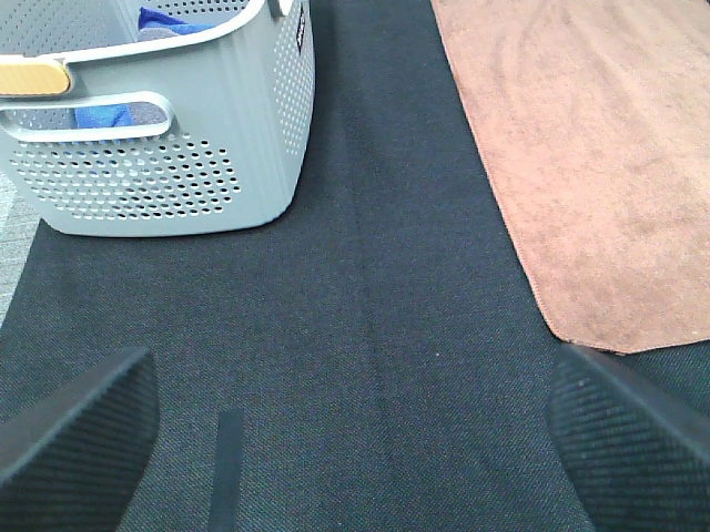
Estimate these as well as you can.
Depth to the spot at <568, 159>, please. In inches, please. Leave out the unit.
=> 19.8
What's the 3D distance the spot at <140, 297> to the spot at <109, 155> (inches)? Leave out the unit.
=> 4.6
Answer this for the image: the spot at <340, 347> closer to the camera than the spot at <119, 256>? Answer yes or no.
=> Yes.
Is distance camera to the spot at <140, 297> smaller than 11 inches? Answer yes or no.
=> No.
